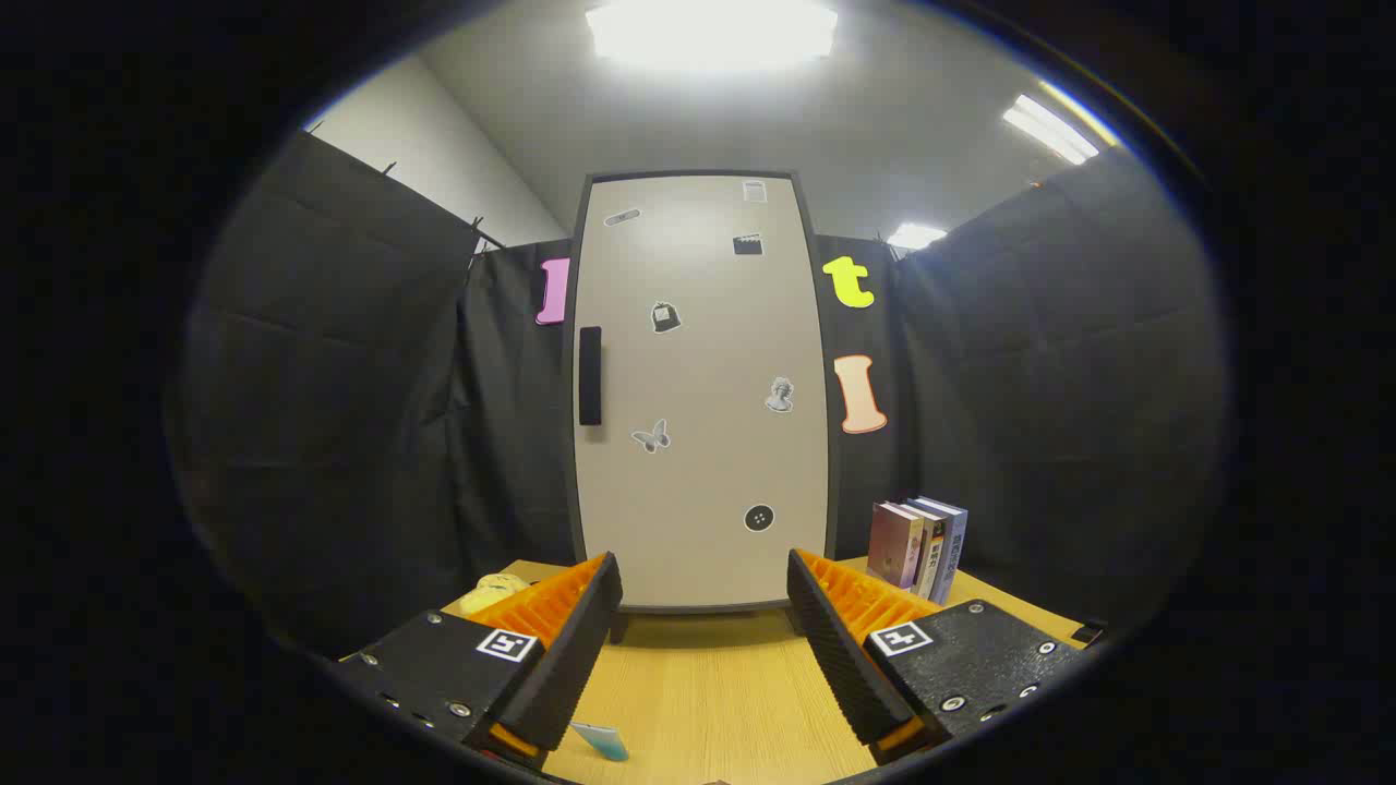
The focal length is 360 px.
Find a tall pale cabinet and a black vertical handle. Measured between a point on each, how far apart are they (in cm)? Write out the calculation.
Tall pale cabinet: at (703, 393), depth ~ 46.1 cm
Black vertical handle: at (590, 375), depth ~ 44.7 cm
Offset in the image plane ~ 15.0 cm
Depth offset = 46.1 - 44.7 = 1.4 cm
Total distance = sqrt(offset in the image plane**2 + depth offset**2) = sqrt(15.0**2 + 1.4**2) = 15.1 cm
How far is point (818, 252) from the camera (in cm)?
46.7
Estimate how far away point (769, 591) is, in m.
0.454
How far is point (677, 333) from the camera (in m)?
0.463
